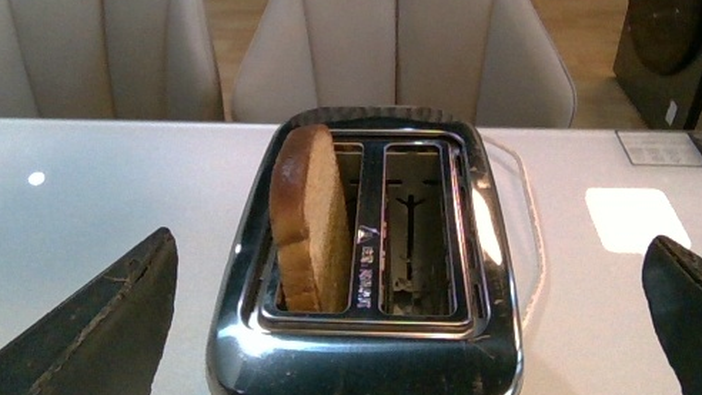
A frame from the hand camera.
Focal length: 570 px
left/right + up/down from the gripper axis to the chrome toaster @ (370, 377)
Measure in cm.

left by 0.5 and down by 15.4

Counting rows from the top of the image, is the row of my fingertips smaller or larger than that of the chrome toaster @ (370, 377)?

smaller

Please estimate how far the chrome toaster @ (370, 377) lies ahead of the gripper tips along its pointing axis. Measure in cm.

8.6

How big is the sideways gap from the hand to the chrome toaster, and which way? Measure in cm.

left by 0.5

